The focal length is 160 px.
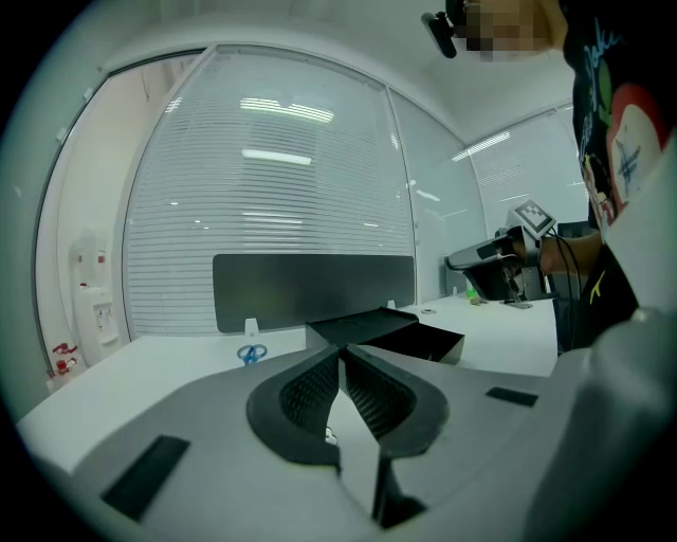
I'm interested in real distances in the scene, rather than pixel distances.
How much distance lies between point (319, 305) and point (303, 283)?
0.096 metres

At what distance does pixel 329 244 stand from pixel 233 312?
0.396 meters

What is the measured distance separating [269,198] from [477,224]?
1.686 m

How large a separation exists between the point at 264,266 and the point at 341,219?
1.100ft

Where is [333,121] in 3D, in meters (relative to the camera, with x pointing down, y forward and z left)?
(-0.717, 0.614, 0.035)

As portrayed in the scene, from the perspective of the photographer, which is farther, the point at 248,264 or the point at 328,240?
the point at 328,240

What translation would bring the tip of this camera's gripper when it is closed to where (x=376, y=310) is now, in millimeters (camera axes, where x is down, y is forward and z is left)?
(74, 352, -97)

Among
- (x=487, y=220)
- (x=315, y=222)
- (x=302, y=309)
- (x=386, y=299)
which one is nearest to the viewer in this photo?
(x=302, y=309)

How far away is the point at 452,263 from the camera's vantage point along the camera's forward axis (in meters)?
0.231

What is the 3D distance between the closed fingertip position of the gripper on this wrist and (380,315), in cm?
32.7

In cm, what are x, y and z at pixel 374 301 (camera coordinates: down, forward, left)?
(13.3, 62.8, -13.8)

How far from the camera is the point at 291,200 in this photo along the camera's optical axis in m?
0.530

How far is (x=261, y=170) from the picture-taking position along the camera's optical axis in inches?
19.08

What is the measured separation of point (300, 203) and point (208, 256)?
35.6 centimetres

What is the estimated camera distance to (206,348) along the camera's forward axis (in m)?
0.319

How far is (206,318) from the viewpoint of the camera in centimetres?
39.5

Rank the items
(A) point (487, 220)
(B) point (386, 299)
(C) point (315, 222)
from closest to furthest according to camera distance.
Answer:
1. (C) point (315, 222)
2. (B) point (386, 299)
3. (A) point (487, 220)

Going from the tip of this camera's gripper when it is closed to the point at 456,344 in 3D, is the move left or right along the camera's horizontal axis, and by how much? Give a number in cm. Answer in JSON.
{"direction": "right", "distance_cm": 20.0}

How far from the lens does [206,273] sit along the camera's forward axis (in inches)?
15.91

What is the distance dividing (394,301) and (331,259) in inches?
13.44

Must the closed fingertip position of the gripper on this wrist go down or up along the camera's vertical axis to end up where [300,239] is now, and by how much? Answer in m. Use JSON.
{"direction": "up", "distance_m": 0.153}

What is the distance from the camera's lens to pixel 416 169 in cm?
82.6

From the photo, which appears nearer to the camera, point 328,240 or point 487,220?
point 328,240

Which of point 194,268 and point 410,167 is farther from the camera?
point 410,167

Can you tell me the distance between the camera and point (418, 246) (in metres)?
0.786

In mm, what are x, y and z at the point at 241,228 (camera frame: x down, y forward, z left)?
(-129, 457, 319)

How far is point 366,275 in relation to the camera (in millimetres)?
612
